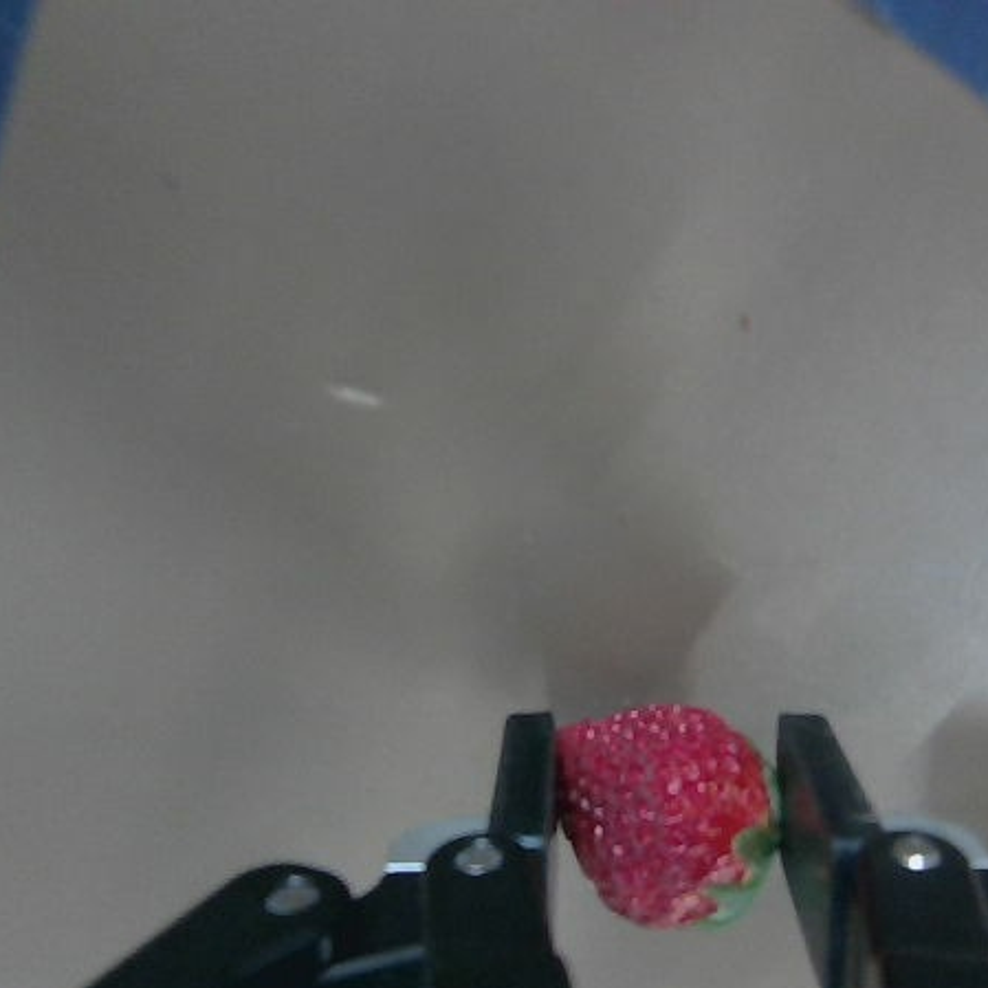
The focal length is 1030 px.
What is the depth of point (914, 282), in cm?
12.9
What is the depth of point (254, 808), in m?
0.175
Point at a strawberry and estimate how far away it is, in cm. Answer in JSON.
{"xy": [667, 797], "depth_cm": 14.5}
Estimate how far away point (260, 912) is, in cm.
10.2
